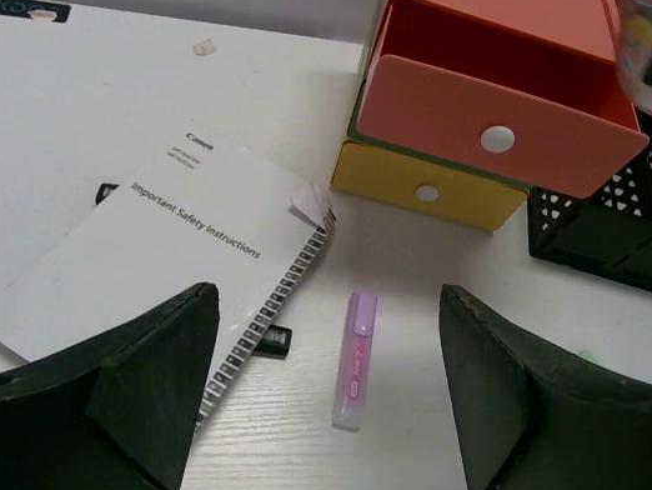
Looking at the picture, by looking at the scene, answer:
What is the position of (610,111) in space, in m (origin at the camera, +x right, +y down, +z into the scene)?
(0.214, -0.100, 0.358)

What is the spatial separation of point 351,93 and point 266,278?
29.4 cm

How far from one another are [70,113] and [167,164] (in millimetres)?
129

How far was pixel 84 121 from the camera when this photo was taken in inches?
19.52

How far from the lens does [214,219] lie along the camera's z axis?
435mm

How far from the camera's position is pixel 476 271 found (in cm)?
49.2

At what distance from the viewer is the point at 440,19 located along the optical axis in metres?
0.363

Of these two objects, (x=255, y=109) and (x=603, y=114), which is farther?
(x=255, y=109)

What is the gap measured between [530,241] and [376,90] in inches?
11.70

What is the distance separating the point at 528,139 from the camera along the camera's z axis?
12.67 inches

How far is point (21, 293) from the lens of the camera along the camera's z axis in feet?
1.259

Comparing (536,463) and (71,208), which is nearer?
(536,463)

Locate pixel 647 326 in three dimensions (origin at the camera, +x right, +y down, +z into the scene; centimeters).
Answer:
(33.7, 8.6, 49.8)

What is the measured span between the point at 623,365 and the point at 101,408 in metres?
0.514

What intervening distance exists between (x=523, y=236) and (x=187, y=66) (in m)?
0.425

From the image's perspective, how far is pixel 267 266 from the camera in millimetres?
415

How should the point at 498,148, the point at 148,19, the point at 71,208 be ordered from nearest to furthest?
1. the point at 498,148
2. the point at 71,208
3. the point at 148,19

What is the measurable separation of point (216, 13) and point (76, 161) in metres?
0.282

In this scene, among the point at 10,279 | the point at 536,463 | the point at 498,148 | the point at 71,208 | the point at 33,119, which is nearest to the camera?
the point at 536,463

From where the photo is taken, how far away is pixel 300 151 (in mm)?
529

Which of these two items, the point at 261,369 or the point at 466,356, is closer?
the point at 466,356

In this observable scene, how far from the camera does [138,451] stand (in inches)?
3.74

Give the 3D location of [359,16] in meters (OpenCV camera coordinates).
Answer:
(0.044, -0.300, 0.639)
